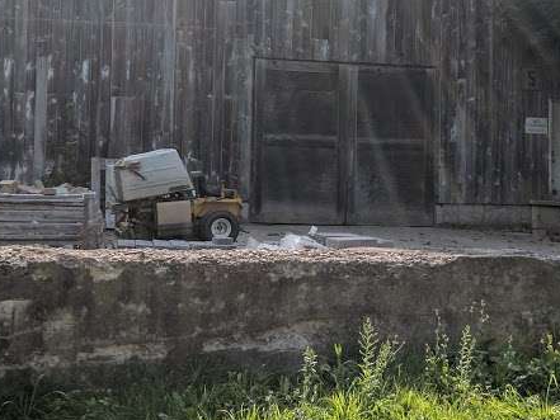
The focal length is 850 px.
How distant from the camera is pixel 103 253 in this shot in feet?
13.1

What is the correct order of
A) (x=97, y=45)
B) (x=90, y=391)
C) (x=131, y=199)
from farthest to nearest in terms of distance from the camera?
(x=97, y=45), (x=131, y=199), (x=90, y=391)

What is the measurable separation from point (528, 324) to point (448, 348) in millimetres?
520

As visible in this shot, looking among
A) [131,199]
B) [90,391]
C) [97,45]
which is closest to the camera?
[90,391]

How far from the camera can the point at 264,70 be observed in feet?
42.6

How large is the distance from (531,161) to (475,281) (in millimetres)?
10987

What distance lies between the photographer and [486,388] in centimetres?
398

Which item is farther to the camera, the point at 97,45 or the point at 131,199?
the point at 97,45

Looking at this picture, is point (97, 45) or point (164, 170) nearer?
point (164, 170)

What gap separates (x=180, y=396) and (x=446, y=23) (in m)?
11.6

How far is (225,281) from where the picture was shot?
3985 millimetres

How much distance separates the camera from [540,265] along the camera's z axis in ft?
14.9

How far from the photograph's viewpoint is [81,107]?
11.9 m

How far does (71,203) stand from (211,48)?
5546 millimetres

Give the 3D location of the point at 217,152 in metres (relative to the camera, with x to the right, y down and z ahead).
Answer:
(-0.93, -0.87, 12.69)

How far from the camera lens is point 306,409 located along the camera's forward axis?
11.6ft

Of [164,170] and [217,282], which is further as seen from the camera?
[164,170]

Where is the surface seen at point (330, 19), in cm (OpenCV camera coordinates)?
(81, -303, 1329)

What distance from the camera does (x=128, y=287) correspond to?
3.83m

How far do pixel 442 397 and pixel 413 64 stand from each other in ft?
35.2

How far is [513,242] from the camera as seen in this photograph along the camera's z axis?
40.2 feet

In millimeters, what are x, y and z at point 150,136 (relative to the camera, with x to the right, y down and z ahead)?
(-1876, -1079, 12302)

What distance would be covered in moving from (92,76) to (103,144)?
3.19 ft
